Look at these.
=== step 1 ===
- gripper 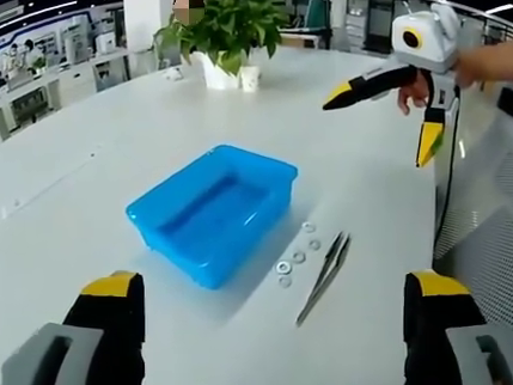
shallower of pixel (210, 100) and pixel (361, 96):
pixel (361, 96)
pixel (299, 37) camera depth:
2662 mm
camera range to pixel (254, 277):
240 mm
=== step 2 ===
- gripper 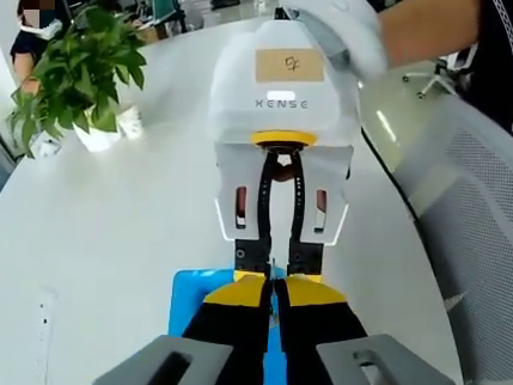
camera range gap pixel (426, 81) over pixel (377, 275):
1584 mm
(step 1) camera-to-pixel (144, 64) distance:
2897 mm
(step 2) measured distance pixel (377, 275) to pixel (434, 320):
98 mm
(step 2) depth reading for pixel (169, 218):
387 mm
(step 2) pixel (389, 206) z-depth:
328 mm
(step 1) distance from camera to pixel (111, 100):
739 mm
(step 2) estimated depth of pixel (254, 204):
158 mm
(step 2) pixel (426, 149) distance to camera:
310 mm
